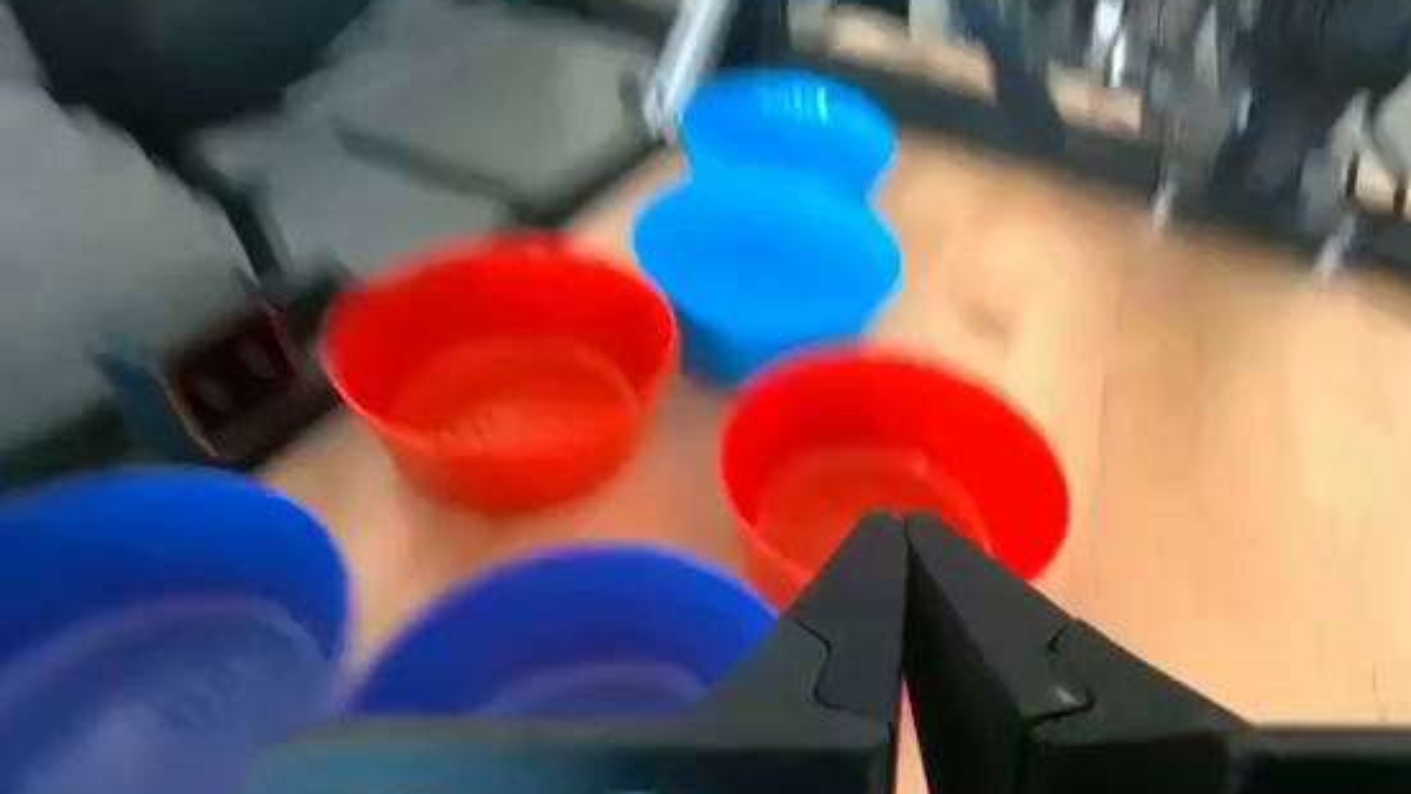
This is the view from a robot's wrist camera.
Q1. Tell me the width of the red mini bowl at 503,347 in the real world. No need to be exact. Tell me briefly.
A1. My estimate is 105mm.

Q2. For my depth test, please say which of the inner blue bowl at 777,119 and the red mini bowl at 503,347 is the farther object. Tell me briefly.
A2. That would be the inner blue bowl.

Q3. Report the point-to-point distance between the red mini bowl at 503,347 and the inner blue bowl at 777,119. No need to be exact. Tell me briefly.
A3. About 186mm.

